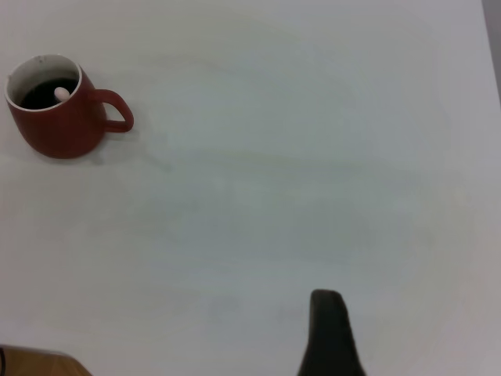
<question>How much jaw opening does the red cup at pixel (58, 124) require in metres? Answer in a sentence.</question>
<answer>The red cup at pixel (58, 124) is approximately 0.09 m in width.</answer>
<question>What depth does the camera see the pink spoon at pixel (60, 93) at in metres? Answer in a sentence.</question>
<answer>From the lens, the pink spoon at pixel (60, 93) is about 0.53 m away.</answer>
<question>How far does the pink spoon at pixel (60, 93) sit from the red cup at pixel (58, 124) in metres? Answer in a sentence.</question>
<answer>The Euclidean distance from the red cup at pixel (58, 124) to the pink spoon at pixel (60, 93) measures 0.04 m.</answer>
